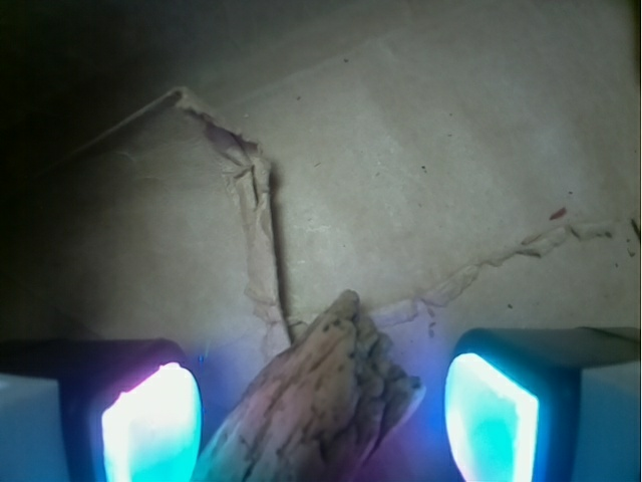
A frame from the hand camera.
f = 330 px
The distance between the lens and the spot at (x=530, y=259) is 6.7 cm.
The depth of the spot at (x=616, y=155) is 6.7 cm.
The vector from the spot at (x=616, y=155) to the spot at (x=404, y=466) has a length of 8.2 cm.
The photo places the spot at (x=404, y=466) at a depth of 6.4 cm.
